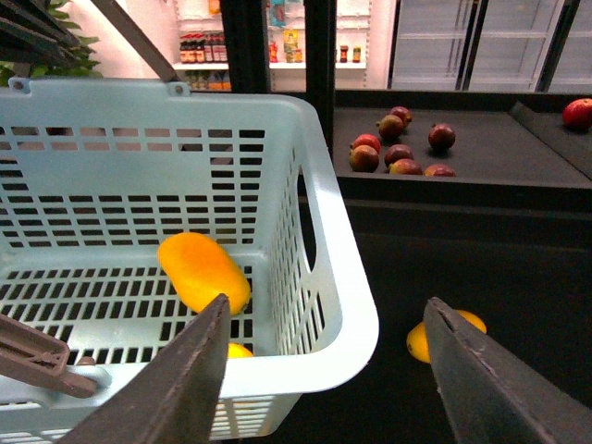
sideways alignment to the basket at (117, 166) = left 19 cm
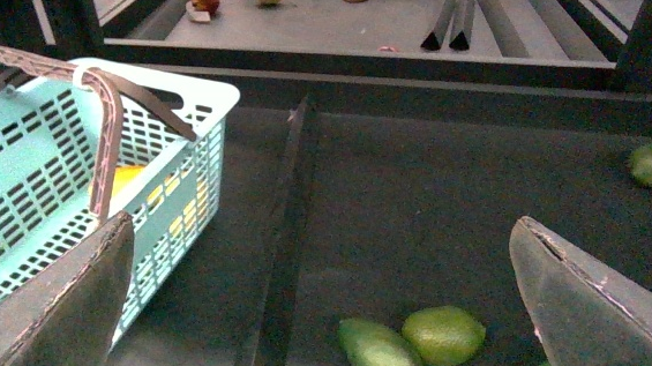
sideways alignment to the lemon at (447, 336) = right 15 cm
